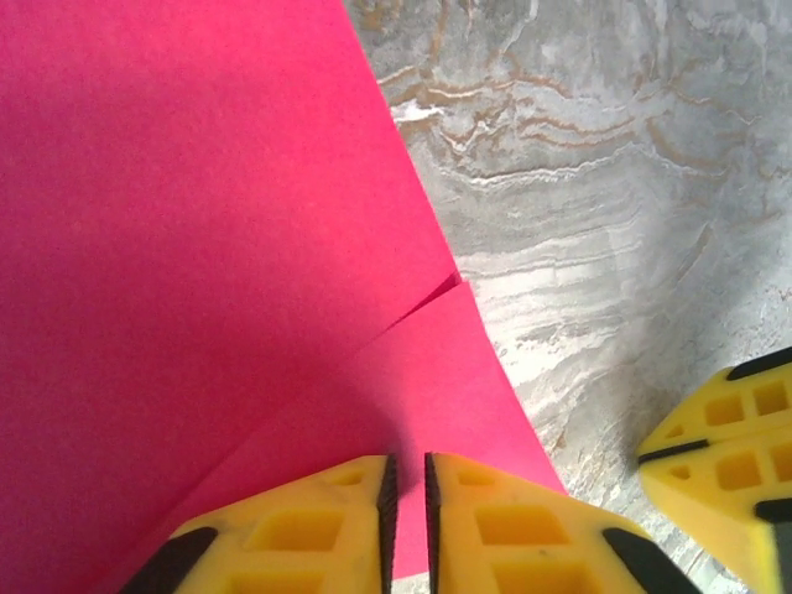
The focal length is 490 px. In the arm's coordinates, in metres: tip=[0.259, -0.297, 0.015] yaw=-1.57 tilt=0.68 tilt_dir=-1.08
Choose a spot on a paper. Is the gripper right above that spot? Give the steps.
Paper: pixel (187, 248)
Spot straight below the gripper: (397, 472)
Error right in the image ~ -0.036 m
Error up in the image ~ 0.046 m
Image right, in the arm's axes = (cos(yaw), sin(yaw)) = (cos(-1.57), sin(-1.57)) = (0.001, -1.000)
Image up, in the arm's axes = (-sin(yaw), cos(yaw)) = (1.000, 0.001)
Move = error right * image right + error up * image up = -0.036 * (0.001, -1.000) + 0.046 * (1.000, 0.001) = (0.046, 0.036) m
Goal = tip + move = (0.259, -0.297) + (0.046, 0.036) = (0.305, -0.261) m
Length of the move = sqrt(0.046**2 + 0.036**2) = 0.058 m
Lined up (within 0.02 m)? 0.058 >= 0.02, so no
